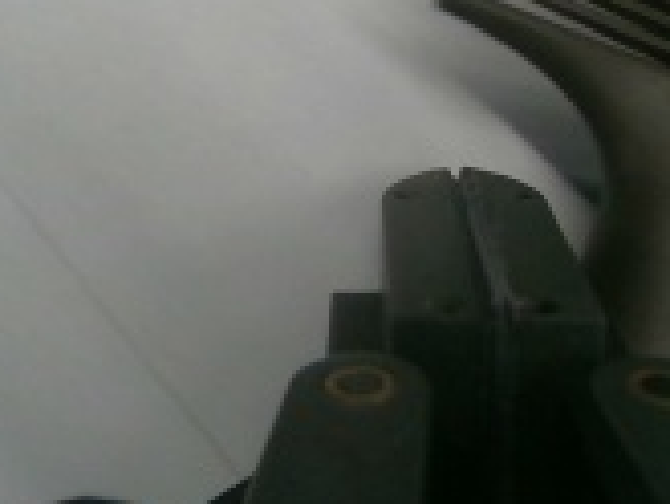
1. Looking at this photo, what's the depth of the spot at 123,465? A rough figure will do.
118 millimetres.
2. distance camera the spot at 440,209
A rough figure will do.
90 millimetres.
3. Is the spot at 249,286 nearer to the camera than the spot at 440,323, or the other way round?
The spot at 440,323.
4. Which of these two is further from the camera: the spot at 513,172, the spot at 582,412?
The spot at 513,172.
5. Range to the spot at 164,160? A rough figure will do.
120 millimetres.
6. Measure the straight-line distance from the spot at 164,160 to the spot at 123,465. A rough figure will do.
40 millimetres.
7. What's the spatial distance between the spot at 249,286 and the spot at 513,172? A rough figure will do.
37 millimetres.
